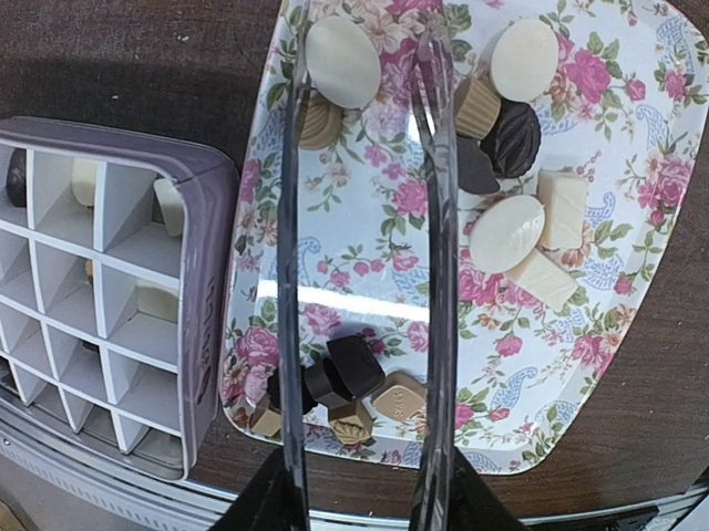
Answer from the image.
(1) Along the tool's pointing axis, how far past the tip is the pink floral tray near (622, 111), in cm?
Solution: 10.2 centimeters
(2) Along the tool's pointing axis, how far past the tip is the chocolate near (513, 143), in cm?
Solution: 8.6 centimeters
(3) How far do the fingertips need to slide left or right to match up with the pink floral tray near (622, 111), in cm?
Solution: 12.9 centimeters right
(4) What is the two-direction offset between the gripper axis and the chocolate near (513, 143), in cm?
Solution: 6.1 centimeters right / 7.5 centimeters up
(5) Find the gripper-frame vertical offset from the pointing axis to the pink floral tray near (622, 111). I need it in cm.
Solution: 9.8 centimeters up
